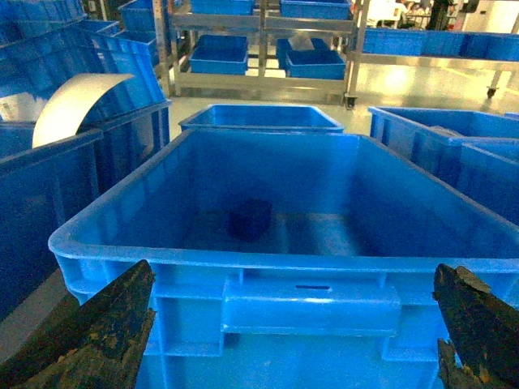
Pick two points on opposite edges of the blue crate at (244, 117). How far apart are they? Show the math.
Real span ≈ 31.3 cm
Edge pixels: (190, 117), (332, 119)
Apparent span = √((332 - 190)² + (119 - 117)²) = 142 px
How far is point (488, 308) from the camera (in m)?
0.077
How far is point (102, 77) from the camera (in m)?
0.539
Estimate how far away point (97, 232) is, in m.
0.228
